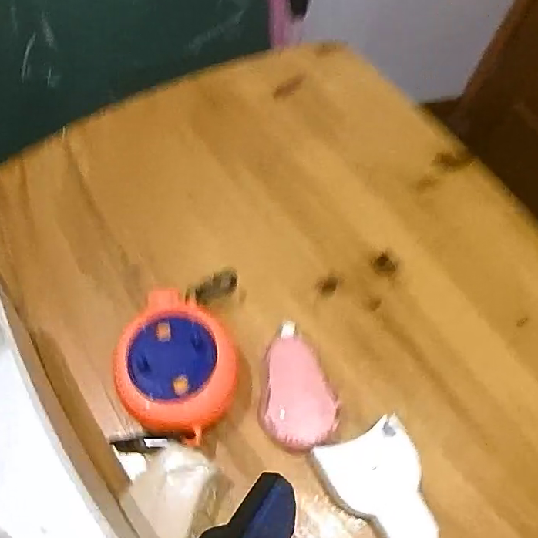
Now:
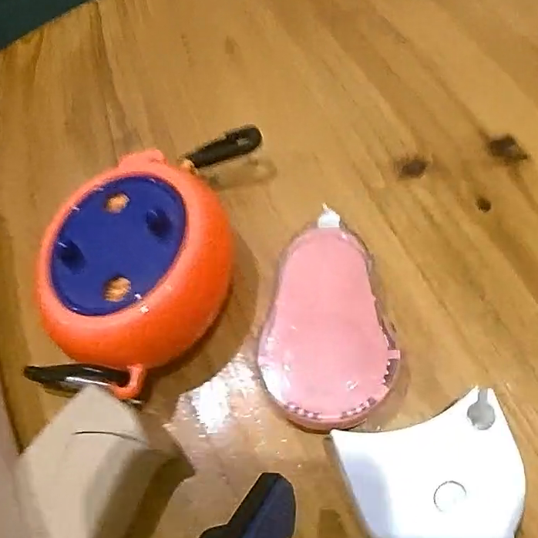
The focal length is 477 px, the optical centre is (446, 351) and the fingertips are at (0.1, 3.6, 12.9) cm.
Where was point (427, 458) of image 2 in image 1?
[364, 455]
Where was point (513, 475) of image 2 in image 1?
[413, 460]
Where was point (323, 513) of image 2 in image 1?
[312, 495]
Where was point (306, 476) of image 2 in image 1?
[299, 475]
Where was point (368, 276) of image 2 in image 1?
[317, 361]
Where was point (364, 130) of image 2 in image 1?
[293, 259]
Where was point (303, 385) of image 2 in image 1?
[292, 427]
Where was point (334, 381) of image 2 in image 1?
[309, 422]
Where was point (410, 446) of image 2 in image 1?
[354, 451]
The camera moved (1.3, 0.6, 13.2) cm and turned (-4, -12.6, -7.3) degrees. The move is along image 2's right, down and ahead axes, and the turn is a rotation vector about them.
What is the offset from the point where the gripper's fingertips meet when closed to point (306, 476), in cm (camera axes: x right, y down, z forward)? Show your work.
In image 1: (299, 475)
Lens distortion: too large to triangulate
Depth ≈ 15.0 cm
Right of the camera ≈ -4.7 cm
Down from the camera ≈ 4.2 cm
Offset = (right, down, depth) − fingertips = (-4.7, 4.2, 15.0) − (0.1, 3.6, 12.9) = (-4.8, 0.6, 2.1) cm
Between the fingers? no
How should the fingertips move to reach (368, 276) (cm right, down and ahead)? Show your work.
In image 1: (317, 361)
Lens distortion: small
Corrected for the turn = (317, 361) rotated by (4, 12.6, 7.3) degrees = (426, 318)
Shift in x = 426 − 368 = 58 px
Pixels from centre = 426 − 446 = -20 px
Depth = (focal length × move right − pixels from centre × move ahead) / shift = (477 × 1.3 − (-20) × 13.2) / 58 = (620.1 − (-264)) / 58 = 884.1 / 58 = 15.2 cm
Right of the camera = (x − centre x) × depth / focal length = (368 − 446) × 15.2 / 477 = -2.5 cm
Down from the camera = (y − centre y) × depth / focal length = (276 − 351) × 15.2 / 477 = -2.4 cm
Offset = (right, down, depth) − fingertips = (-2.5, -2.4, 15.2) − (0.1, 3.6, 12.9) = (-2.6, -6.0, 2.3) cm
Between the fingers? no
